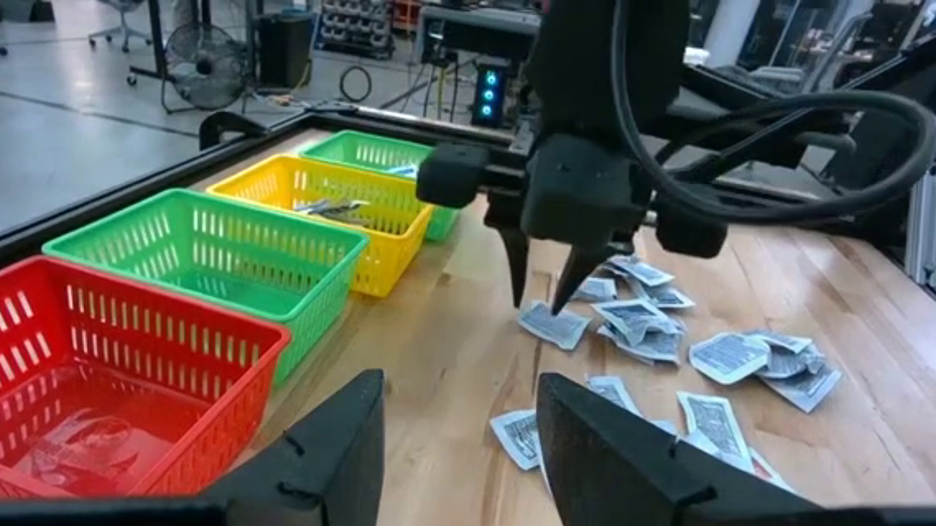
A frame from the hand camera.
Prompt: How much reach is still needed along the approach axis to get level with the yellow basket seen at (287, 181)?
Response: 39.5cm

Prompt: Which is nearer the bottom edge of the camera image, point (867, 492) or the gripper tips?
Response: point (867, 492)

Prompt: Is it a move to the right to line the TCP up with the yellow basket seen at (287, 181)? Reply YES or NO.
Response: NO

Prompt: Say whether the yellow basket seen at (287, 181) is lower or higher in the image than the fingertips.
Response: higher

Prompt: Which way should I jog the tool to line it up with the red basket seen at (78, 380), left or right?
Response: left

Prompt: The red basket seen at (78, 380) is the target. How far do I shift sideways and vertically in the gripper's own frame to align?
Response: left by 19.4cm; down by 8.2cm

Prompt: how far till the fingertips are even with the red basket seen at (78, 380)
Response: 15.6cm

